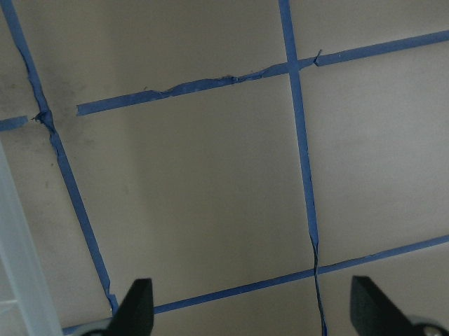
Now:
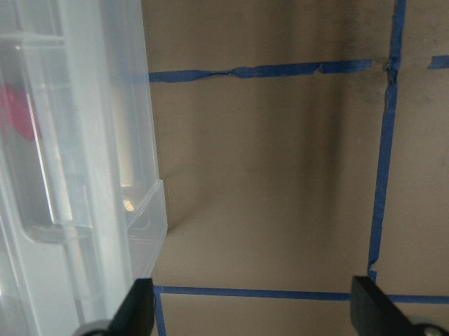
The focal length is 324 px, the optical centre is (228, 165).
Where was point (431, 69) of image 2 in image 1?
[80, 116]
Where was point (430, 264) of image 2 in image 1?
[156, 275]
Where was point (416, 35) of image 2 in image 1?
[54, 90]
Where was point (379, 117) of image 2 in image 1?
[55, 162]
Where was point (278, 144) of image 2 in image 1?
out of view
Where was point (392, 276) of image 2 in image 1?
hidden
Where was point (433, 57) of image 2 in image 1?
[77, 106]
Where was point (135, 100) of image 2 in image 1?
out of view
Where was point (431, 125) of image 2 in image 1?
[101, 161]
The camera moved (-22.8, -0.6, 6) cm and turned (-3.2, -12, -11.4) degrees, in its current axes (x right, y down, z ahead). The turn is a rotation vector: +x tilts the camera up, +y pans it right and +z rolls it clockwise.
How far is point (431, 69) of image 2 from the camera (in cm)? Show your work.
Match in image 1: (80, 116)
Lens distortion: small
Without the rotation = (80, 116) rotated by (3.2, 12, 11.4) degrees = (168, 81)
Disparity in x = 168 - 431 = -263 px
Pixels from centre = 168 - 228 = -60 px
Depth = (focal length · move right - pixels from centre · move ahead) / disparity = (324 · (-22.8) - (-60) · 6) / (-263) = (-7387.2 - (-360)) / (-263) = -7027.2 / (-263) = 26.7 cm
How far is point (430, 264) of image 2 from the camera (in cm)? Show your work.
Match in image 1: (156, 275)
Lens distortion: small
Without the rotation = (156, 275) rotated by (3.2, 12, 11.4) degrees = (208, 243)
Disparity in x = 208 - 430 = -222 px
Pixels from centre = 208 - 228 = -20 px
Depth = (focal length · move right - pixels from centre · move ahead) / disparity = (324 · (-22.8) - (-20) · 6) / (-222) = (-7387.2 - (-120)) / (-222) = -7267.2 / (-222) = 32.7 cm
